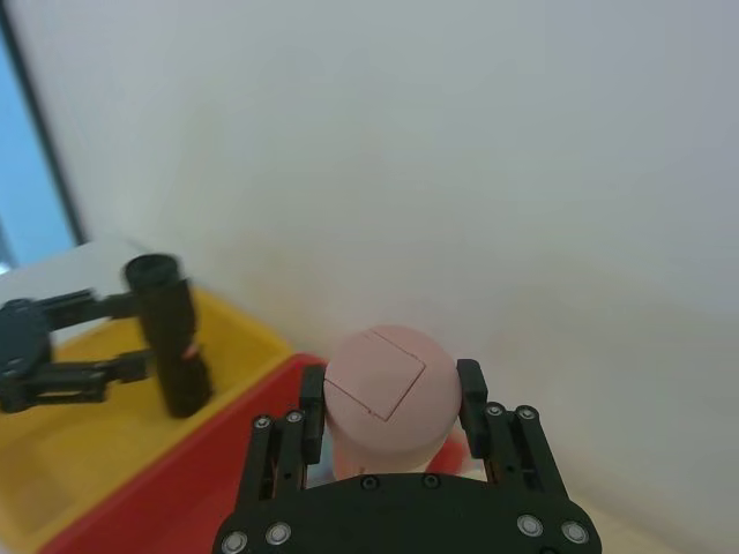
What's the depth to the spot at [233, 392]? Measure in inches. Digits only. 14.3
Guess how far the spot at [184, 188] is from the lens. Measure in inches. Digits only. 22.4
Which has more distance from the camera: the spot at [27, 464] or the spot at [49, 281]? spot at [49, 281]
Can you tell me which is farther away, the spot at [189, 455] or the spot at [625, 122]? spot at [189, 455]
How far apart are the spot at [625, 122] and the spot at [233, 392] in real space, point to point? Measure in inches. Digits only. 12.8
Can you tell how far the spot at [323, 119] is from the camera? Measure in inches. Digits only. 14.9
